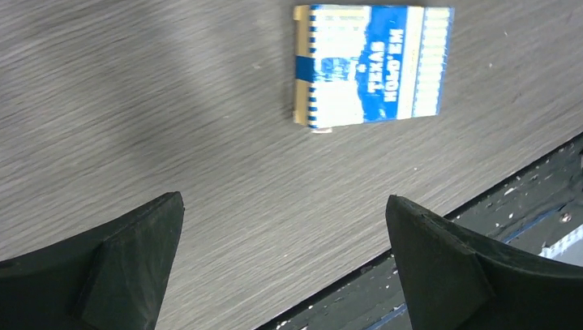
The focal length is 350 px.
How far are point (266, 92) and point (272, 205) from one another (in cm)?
7.4

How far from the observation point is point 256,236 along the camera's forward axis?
0.233 m

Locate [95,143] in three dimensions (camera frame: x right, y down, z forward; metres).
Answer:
(-0.101, -0.011, 0.178)

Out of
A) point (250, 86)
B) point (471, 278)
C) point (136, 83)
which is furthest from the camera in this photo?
point (250, 86)

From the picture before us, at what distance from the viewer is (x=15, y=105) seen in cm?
16.0

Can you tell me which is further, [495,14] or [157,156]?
[495,14]

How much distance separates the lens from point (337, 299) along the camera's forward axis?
0.924 ft

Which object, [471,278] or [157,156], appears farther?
[157,156]

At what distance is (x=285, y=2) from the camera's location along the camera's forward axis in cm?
18.7

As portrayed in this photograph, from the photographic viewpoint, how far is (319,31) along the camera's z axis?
0.177 metres

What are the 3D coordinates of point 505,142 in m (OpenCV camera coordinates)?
(0.178, -0.019, 0.290)

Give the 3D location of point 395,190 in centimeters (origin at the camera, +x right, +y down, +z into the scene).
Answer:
(7.8, 1.9, 26.4)

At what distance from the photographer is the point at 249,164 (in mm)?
213

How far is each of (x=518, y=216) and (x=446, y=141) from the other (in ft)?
0.442

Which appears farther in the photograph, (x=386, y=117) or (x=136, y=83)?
(x=386, y=117)

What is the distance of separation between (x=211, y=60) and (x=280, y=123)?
2.15 inches

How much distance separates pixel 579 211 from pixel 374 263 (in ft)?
0.807

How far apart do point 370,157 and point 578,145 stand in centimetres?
23.1

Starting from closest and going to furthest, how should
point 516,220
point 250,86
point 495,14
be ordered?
1. point 250,86
2. point 495,14
3. point 516,220

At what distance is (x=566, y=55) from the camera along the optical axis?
28.1cm

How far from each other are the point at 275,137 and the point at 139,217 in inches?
4.49

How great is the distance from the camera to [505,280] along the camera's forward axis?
2.71 inches

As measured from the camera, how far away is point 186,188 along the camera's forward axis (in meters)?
0.204
